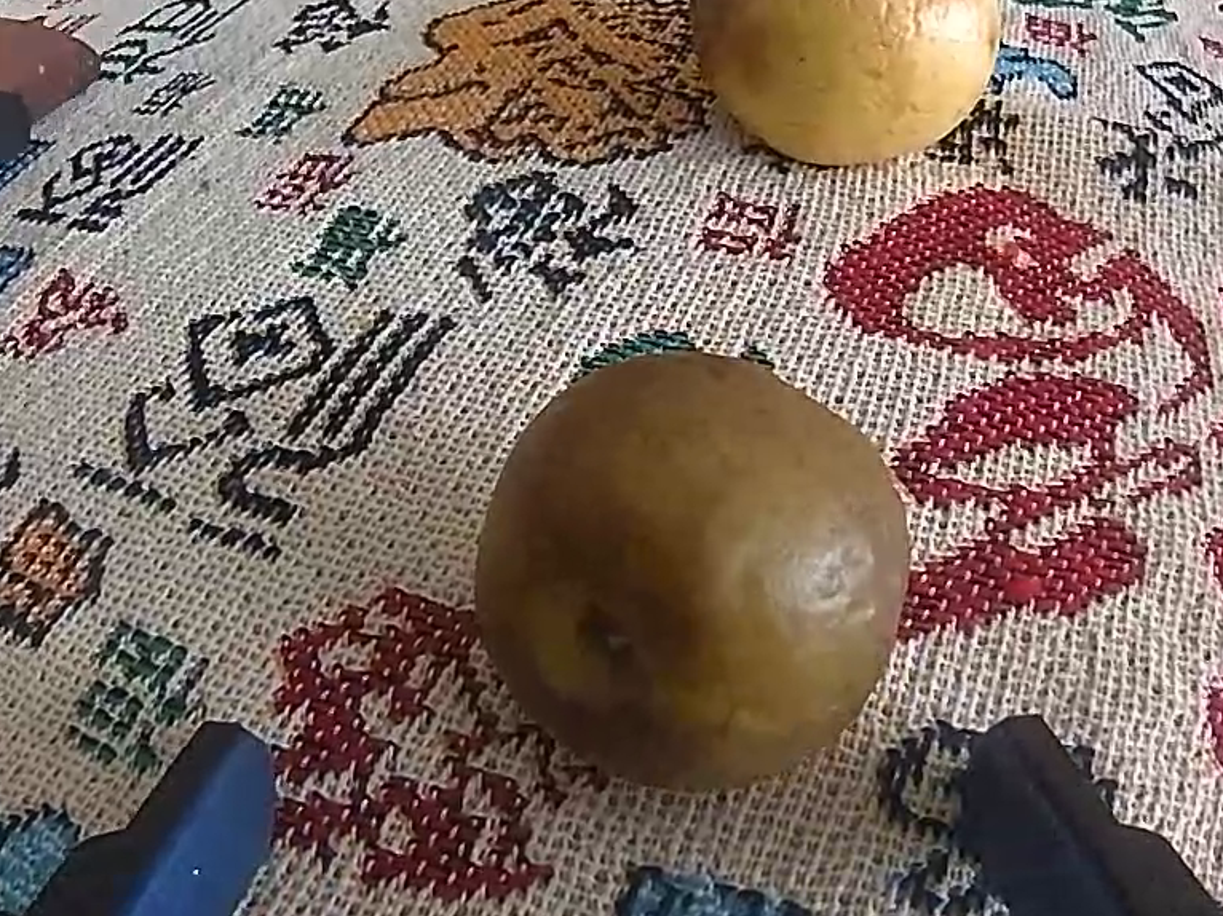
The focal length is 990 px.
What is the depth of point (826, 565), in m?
0.096
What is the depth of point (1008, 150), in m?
0.198
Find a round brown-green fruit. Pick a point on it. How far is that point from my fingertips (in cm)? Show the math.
Where the fingertips would meet: pixel (620, 736), depth ≈ 12.9 cm
Round brown-green fruit: pixel (692, 560), depth ≈ 9.3 cm
Forward = object depth - fingertip depth = 9.3 - 12.9 = -3.6 cm
Right of the fingertips ≈ 0.6 cm
Down from the fingertips ≈ -2.7 cm
Total distance = √(forward² + right² + down²) = √((-3.6)² + 0.6² + (-2.7)²) = 4.5 cm
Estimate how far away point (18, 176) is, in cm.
22.2
